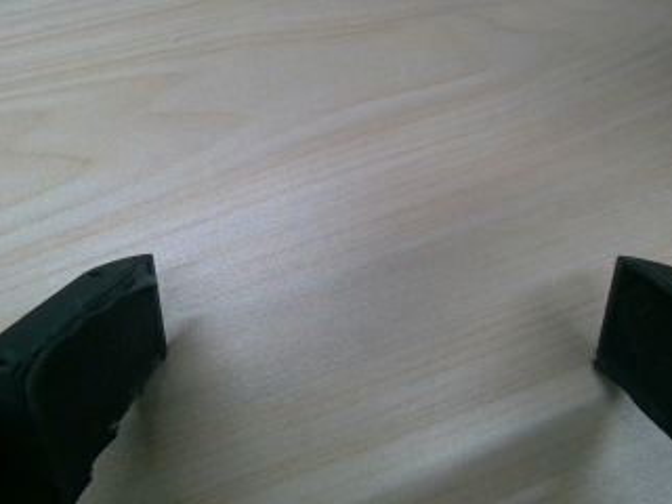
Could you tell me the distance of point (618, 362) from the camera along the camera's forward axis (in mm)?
87

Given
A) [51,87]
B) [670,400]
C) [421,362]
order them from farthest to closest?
[51,87] → [421,362] → [670,400]

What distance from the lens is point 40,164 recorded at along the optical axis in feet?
0.40

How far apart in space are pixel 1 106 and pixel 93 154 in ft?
0.12

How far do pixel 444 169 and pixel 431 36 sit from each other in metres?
0.05

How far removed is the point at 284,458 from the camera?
0.09 m

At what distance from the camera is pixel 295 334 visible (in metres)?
0.10

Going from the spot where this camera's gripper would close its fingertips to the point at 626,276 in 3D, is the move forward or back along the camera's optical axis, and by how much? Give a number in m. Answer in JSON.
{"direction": "back", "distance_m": 0.036}

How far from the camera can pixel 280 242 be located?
0.365ft

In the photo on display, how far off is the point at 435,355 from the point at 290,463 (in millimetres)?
37

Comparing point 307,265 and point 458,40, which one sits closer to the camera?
point 307,265

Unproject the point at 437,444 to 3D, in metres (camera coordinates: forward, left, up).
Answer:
(0.091, -0.021, -0.039)

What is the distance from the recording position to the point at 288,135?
0.13 m

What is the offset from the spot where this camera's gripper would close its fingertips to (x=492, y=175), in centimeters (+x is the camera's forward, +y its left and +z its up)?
(0.6, -3.0, 2.8)

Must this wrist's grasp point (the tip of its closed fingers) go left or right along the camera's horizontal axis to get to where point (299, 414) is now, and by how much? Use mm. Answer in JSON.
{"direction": "left", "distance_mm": 19}

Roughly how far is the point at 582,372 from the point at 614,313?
22 millimetres

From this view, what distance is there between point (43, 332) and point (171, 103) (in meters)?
0.09

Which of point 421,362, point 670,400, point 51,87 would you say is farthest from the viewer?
point 51,87

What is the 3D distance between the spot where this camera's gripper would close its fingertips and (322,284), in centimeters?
1.6

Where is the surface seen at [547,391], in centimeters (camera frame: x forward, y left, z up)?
(9.5, -4.5, -3.0)

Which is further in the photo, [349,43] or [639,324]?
[349,43]

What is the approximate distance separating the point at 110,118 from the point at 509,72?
4.60 inches

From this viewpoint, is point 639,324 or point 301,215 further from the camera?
point 301,215

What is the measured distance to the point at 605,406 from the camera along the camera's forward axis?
94mm

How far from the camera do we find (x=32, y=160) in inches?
4.84

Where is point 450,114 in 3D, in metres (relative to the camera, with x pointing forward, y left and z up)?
(0.128, -0.032, 0.039)

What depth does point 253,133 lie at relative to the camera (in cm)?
12.6
